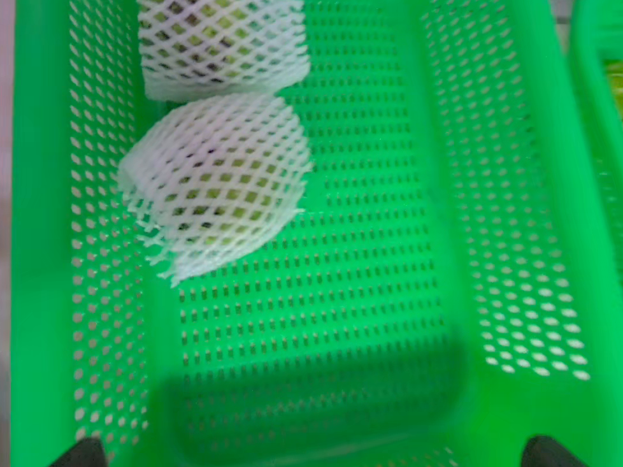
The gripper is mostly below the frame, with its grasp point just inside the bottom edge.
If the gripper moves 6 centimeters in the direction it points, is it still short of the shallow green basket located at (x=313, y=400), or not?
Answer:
yes
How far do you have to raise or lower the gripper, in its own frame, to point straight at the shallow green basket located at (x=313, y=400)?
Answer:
down: 12.5 centimeters
